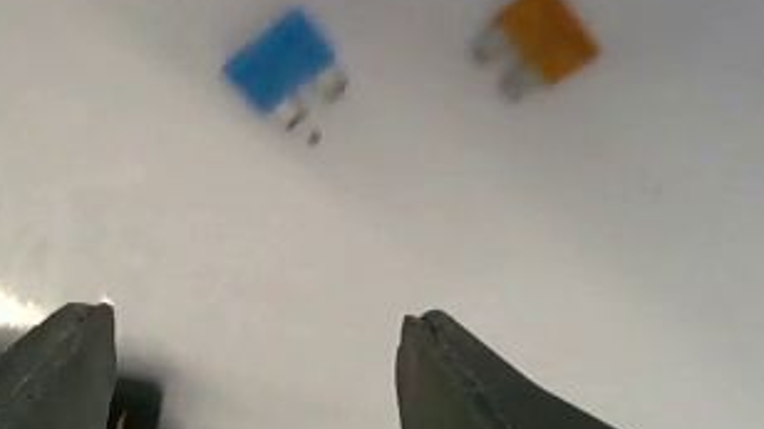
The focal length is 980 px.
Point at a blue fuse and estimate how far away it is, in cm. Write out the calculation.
Position in the image: (284, 68)
Endpoints: (261, 110), (333, 48)
Apparent span = √((333 - 261)² + (110 - 48)²) = 95 px
Actual span ≈ 1.8 cm
Distance from the camera = focal length × actual span / apparent span = 980 × 1.8 / 95 = 18.6 cm
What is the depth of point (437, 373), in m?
0.12
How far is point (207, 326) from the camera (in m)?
0.21
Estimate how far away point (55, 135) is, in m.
0.19
